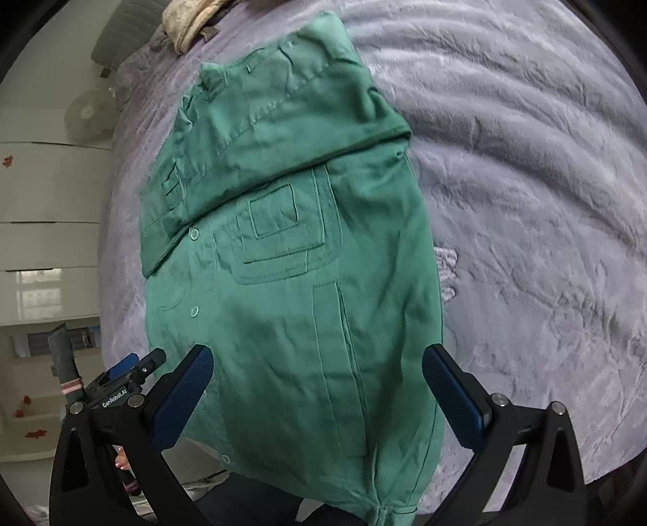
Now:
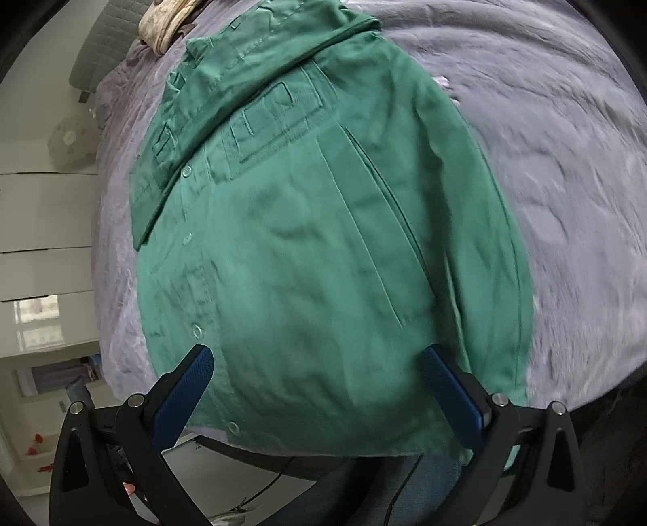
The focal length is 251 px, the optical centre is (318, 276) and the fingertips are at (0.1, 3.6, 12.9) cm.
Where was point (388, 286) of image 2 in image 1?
[341, 434]
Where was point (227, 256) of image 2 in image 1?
[229, 353]
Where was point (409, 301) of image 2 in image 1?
[352, 445]
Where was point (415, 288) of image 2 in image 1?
[356, 443]
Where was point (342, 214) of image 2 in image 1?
[319, 378]
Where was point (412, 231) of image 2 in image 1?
[366, 405]
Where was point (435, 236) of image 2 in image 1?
[379, 418]
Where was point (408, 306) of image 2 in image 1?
[350, 451]
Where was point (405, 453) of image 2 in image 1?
[346, 509]
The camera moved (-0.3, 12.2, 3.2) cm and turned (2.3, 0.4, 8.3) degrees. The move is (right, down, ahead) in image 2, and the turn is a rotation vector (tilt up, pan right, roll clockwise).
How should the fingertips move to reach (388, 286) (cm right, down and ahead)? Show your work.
Same point in image 1: (341, 434)
Lens distortion: too large to triangulate
Estimated depth ~ 13.1 cm
Right of the camera ~ 3.8 cm
Down from the camera ~ 0.6 cm
Offset = (right, down, depth) - fingertips = (3.8, 0.6, 13.1) - (0.1, 3.6, 12.9) = (3.7, -3.0, 0.2) cm
Between the fingers? no
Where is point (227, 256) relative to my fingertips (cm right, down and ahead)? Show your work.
Same point in image 1: (229, 353)
Lens distortion: too large to triangulate
Estimated depth ~ 20.7 cm
Right of the camera ~ -7.9 cm
Down from the camera ~ -1.7 cm
Offset = (right, down, depth) - fingertips = (-7.9, -1.7, 20.7) - (0.1, 3.6, 12.9) = (-8.0, -5.3, 7.8) cm
Between the fingers? no
